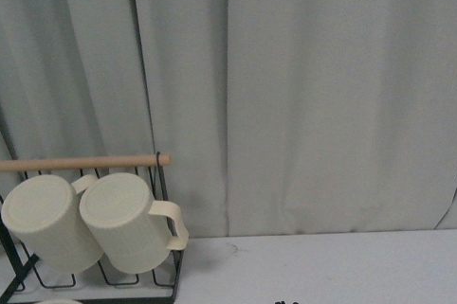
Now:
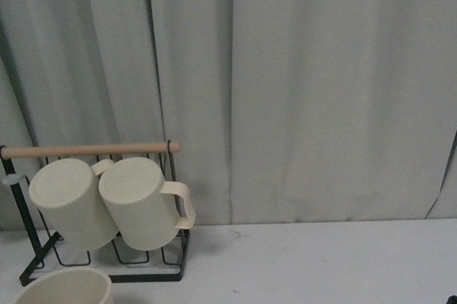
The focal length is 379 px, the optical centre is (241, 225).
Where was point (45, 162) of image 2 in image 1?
[24, 176]
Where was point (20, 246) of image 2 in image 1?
[0, 263]
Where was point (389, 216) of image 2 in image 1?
[396, 227]
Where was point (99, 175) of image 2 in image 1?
[80, 194]
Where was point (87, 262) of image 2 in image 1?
[72, 284]
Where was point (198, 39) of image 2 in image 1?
[189, 39]
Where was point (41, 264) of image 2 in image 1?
[21, 286]
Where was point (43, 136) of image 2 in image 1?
[21, 145]
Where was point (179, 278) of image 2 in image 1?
[172, 301]
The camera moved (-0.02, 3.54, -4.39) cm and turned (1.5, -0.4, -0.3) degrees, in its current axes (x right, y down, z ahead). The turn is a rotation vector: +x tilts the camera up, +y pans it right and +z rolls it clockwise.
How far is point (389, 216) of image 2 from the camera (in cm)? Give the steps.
Same point in image 1: (396, 227)
Lens distortion: small
With the camera's turn undone = (396, 227) rotated by (-1.5, 0.4, 0.3) degrees = (399, 238)
Parallax in y = 238 - 216 = 22 px
Pixels from centre = 238 - 225 = 13 px
Depth = (focal length * move down - pixels from centre * move ahead) / parallax = (379 * 3.54 - 13 * (-4.39)) / 22 = (1341.66 - (-57.07)) / 22 = 1398.73 / 22 = 63.6 cm
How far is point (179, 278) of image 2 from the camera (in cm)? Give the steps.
Same point in image 1: (172, 301)
Lens distortion: small
With the camera's turn undone = (172, 301) rotated by (-1.5, 0.4, 0.3) degrees = (174, 311)
Parallax in y = 311 - 278 = 33 px
Pixels from centre = 311 - 225 = 86 px
Depth = (focal length * move down - pixels from centre * move ahead) / parallax = (379 * 3.54 - 86 * (-4.39)) / 33 = (1341.66 - (-377.54)) / 33 = 1719.2 / 33 = 52.1 cm
